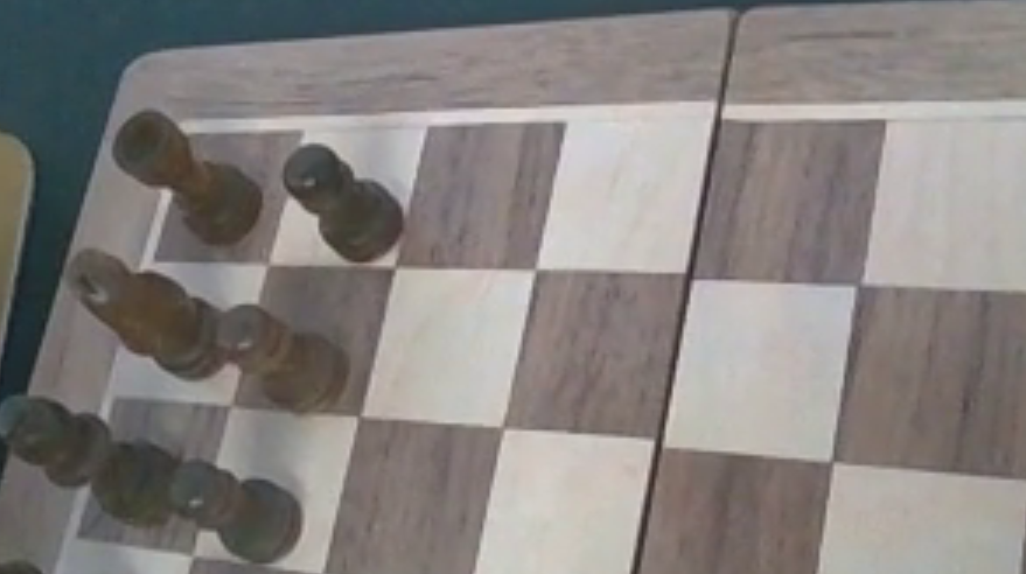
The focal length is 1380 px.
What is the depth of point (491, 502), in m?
0.241
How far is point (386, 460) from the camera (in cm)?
25.2
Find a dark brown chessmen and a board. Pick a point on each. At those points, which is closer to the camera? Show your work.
Dark brown chessmen: pixel (218, 201), depth: about 27.7 cm
Board: pixel (726, 488), depth: about 22.4 cm
Compare the depths: 22.4 < 27.7
Answer: board
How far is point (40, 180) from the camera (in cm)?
35.1
